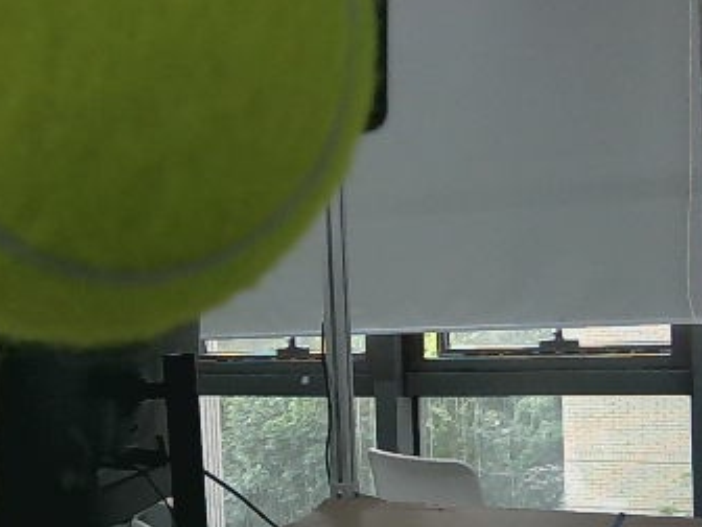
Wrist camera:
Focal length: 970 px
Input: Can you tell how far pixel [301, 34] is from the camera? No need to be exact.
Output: 11 cm
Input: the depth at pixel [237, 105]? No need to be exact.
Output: 11 cm
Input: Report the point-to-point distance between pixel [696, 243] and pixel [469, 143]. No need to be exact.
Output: 62 cm
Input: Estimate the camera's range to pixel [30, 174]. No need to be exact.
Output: 11 cm
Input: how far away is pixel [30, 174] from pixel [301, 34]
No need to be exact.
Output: 3 cm
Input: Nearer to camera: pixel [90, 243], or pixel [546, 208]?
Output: pixel [90, 243]
